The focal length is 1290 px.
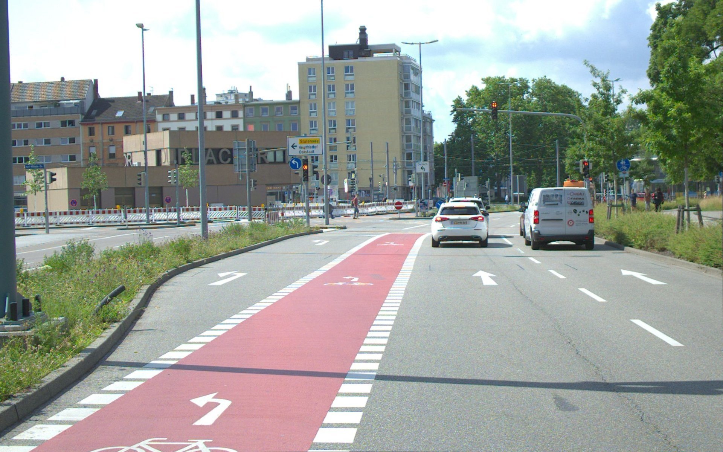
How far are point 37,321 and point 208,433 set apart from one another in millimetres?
4281

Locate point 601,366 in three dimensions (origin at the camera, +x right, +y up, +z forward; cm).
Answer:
(222, -131, 1179)

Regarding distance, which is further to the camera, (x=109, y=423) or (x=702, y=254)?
(x=702, y=254)

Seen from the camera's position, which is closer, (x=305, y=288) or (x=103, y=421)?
(x=103, y=421)

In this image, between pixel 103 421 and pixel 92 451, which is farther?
pixel 103 421

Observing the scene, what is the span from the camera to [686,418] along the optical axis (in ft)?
29.1

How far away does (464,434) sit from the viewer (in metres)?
8.35

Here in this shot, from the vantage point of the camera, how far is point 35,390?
31.2ft

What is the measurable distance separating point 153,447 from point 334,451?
1.11 m

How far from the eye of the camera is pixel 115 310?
14.8 metres

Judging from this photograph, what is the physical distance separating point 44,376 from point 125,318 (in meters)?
5.03

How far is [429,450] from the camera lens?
7.80 meters

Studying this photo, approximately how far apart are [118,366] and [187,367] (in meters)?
0.62

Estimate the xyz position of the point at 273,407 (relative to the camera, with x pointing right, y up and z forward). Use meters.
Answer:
(-0.62, -1.34, 9.38)

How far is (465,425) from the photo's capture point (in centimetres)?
857

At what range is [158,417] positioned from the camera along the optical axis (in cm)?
889

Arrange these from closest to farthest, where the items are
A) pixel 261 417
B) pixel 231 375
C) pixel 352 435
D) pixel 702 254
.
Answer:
pixel 352 435 < pixel 261 417 < pixel 231 375 < pixel 702 254

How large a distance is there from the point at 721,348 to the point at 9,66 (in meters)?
7.52

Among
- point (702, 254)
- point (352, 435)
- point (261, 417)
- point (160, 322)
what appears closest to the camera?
point (352, 435)

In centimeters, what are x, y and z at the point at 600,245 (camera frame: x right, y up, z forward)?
(718, -72, 3846)

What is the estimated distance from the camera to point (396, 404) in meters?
9.56

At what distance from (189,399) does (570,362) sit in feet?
13.3

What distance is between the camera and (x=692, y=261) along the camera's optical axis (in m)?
29.0
